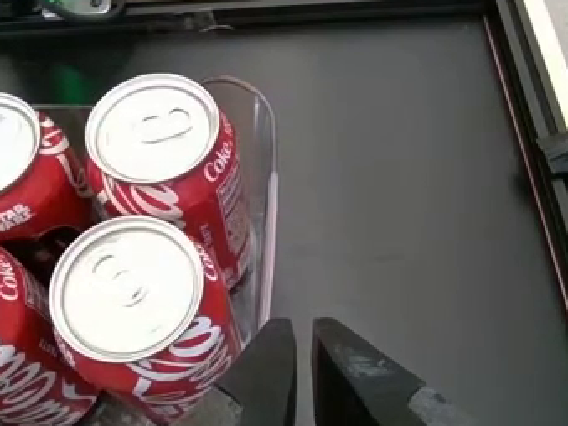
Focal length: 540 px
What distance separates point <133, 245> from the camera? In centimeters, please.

Roughly 18.9 cm from the viewpoint.

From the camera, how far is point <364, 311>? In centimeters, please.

That's 33.4 cm.

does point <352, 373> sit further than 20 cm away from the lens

No

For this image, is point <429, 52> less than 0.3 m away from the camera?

No

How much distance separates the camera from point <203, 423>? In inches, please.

Roughly 2.5 in.

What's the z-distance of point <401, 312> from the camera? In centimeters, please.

Approximately 33.4 cm.

